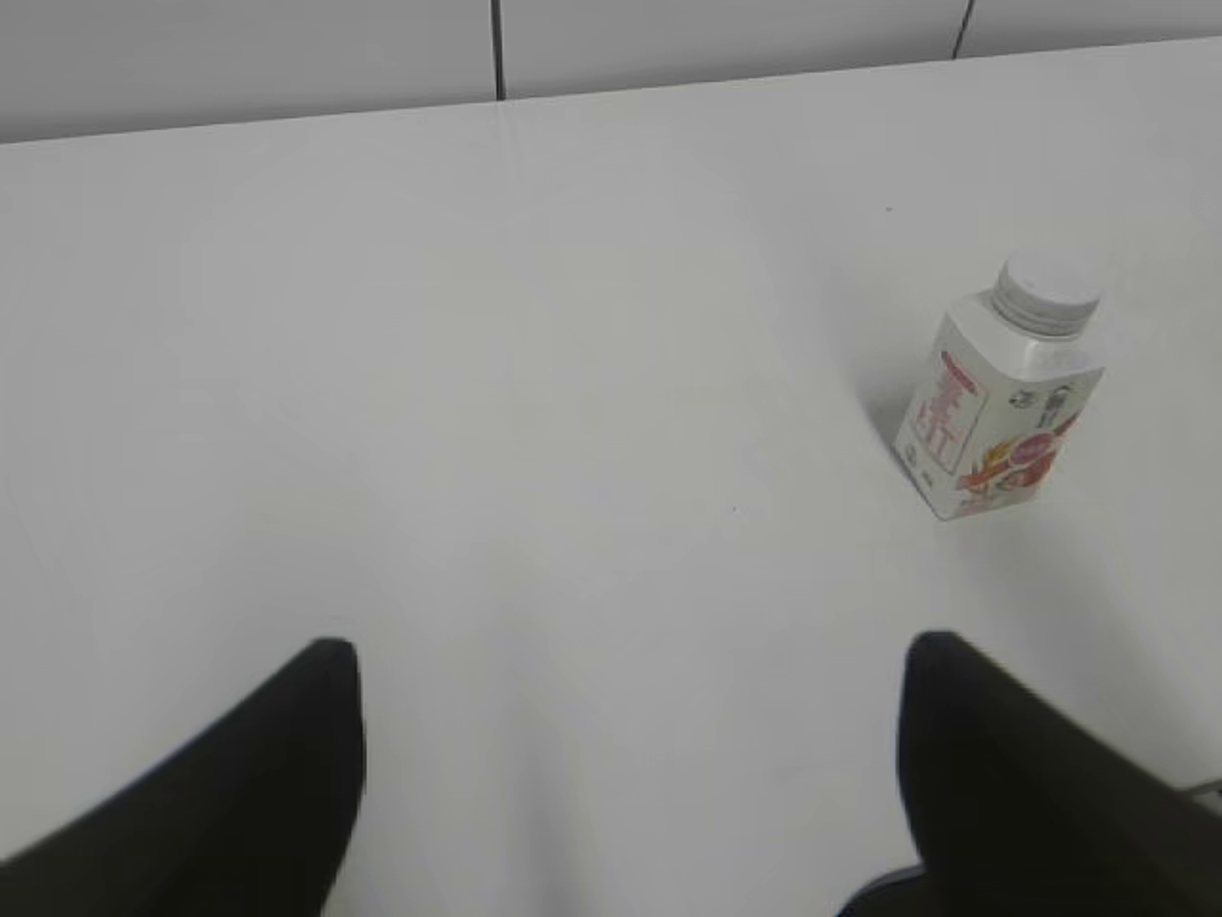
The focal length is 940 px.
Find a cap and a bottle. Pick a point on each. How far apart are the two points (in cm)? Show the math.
Cap: pixel (1049, 287), depth ~ 34.8 cm
Bottle: pixel (997, 411), depth ~ 35.5 cm
Difference in the image plane ~ 4.8 cm
Depth difference = 35.5 - 34.8 = 0.7 cm
Straight-line distance = sqrt(difference in the image plane**2 + depth difference**2) = sqrt(4.8**2 + 0.7**2) = 4.9 cm
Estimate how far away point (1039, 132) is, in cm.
60.5
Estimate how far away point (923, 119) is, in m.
0.615
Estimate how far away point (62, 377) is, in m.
0.447
